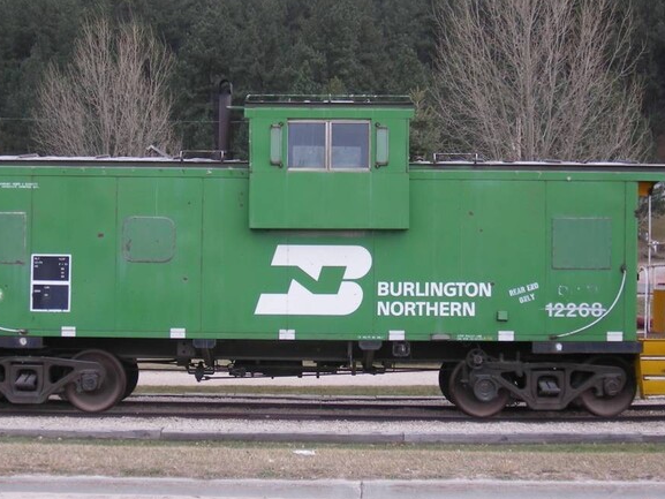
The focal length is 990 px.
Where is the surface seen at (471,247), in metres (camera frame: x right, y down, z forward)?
(1.91, -0.03, 13.71)

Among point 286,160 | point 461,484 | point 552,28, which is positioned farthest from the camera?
point 552,28

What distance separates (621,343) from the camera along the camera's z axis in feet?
45.1

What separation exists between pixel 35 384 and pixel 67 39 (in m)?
60.2

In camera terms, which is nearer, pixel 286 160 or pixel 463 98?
pixel 286 160

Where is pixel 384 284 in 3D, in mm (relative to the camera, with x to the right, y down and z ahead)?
(705, 471, 13583)

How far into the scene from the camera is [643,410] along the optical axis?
14.8 metres

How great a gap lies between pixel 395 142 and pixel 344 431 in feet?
12.9

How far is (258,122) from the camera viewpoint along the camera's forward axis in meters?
13.4

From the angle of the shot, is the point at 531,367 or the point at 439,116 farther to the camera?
the point at 439,116

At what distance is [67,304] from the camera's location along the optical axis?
13.6 metres

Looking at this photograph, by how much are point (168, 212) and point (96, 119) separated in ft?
96.5

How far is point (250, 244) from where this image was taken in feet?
44.6

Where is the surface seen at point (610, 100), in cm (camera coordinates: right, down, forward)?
(895, -480, 3235)

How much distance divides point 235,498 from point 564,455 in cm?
370

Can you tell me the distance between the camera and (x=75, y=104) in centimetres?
4207

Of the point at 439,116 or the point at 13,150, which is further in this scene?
the point at 13,150

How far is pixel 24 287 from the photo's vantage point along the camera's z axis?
13.6 m

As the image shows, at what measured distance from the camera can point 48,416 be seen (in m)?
13.6

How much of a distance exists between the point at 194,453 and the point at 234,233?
170 inches

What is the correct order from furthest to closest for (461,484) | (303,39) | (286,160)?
(303,39)
(286,160)
(461,484)

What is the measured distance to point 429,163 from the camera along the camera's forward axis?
13905 mm

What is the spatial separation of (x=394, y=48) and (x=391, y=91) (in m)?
12.3
